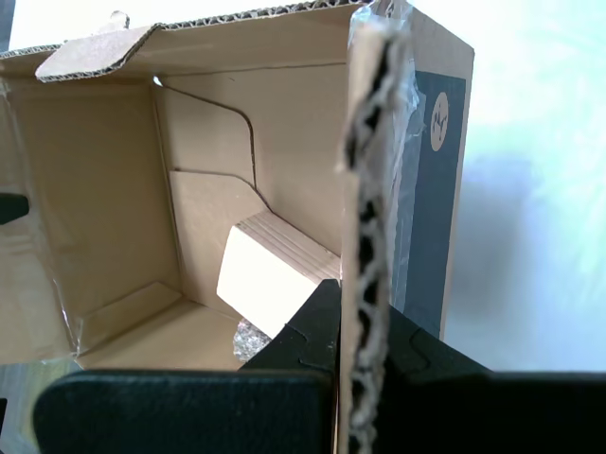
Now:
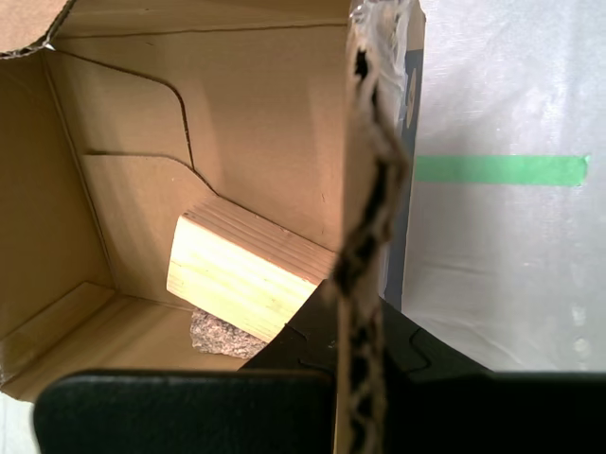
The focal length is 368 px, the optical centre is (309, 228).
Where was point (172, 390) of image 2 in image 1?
on the gripper
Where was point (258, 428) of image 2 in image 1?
on the gripper
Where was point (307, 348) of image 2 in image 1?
on the gripper
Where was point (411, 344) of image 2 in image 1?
on the gripper
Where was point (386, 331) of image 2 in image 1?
on the gripper
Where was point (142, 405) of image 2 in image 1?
on the gripper
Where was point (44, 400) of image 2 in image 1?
on the gripper
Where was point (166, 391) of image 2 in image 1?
on the gripper
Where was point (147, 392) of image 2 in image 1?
on the gripper
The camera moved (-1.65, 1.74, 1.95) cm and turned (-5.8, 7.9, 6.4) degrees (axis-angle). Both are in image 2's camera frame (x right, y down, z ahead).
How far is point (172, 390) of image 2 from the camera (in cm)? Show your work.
Match in image 1: it moves with the camera, so can't triangulate
Estimated depth ≈ 3.4 cm
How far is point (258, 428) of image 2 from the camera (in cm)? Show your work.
Match in image 1: it moves with the camera, so can't triangulate
Estimated depth ≈ 3.6 cm
